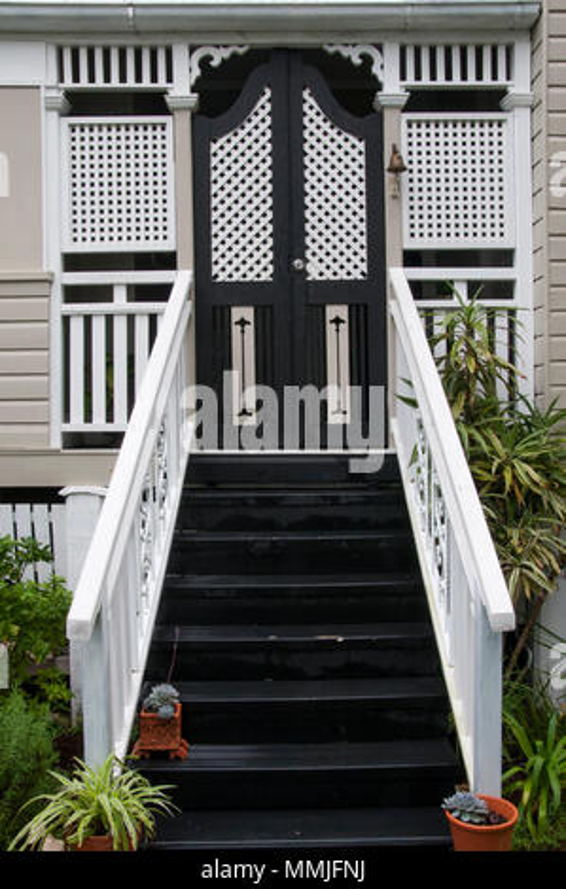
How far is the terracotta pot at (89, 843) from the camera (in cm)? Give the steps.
Edge pixels: (70, 847), (113, 846)
Actual size ≈ 14.0 cm
Size in the image = sqrt((113 - 70)^2 + (847 - 846)^2) = 43 px
Focal length ≈ 870 px
Distance from the camera = focal length * actual size / size in the image = 870 * 14.0 / 43 = 283.3 cm
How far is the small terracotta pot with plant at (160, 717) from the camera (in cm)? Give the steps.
Edge pixels: (170, 683), (170, 759)
Actual size ≈ 30.0 cm
Size in the image = 759 - 683 = 76 px
Distance from the camera = focal length * actual size / size in the image = 870 * 30.0 / 76 = 343.4 cm
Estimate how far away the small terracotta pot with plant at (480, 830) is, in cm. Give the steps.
Edge pixels: (444, 813), (518, 813)
Actual size ≈ 24.8 cm
Size in the image = 518 - 444 = 74 px
Distance from the camera = focal length * actual size / size in the image = 870 * 24.8 / 74 = 291.6 cm
